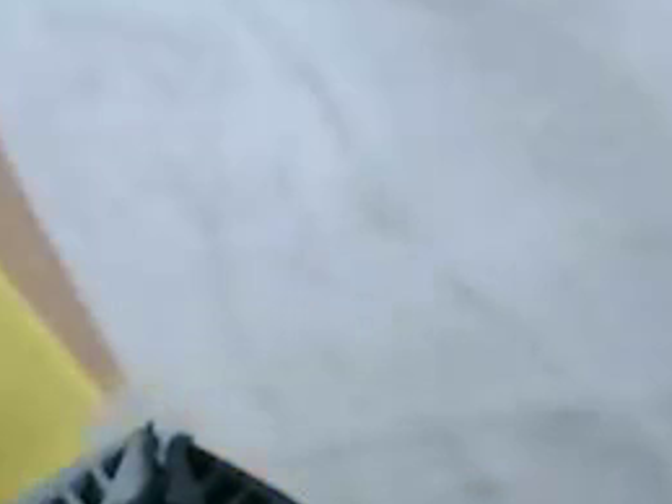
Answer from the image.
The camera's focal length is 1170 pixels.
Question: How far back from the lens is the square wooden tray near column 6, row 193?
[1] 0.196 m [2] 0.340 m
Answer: [1] 0.196 m

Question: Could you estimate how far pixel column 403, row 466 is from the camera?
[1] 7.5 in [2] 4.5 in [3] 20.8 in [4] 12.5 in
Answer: [1] 7.5 in

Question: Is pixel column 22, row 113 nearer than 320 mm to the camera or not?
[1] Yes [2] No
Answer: [1] Yes

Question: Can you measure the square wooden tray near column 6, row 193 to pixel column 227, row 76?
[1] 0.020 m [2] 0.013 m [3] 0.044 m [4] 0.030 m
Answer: [3] 0.044 m

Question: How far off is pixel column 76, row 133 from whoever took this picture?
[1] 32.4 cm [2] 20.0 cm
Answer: [2] 20.0 cm

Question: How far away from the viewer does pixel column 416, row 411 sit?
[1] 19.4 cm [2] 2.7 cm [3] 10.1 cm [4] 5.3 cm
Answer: [1] 19.4 cm

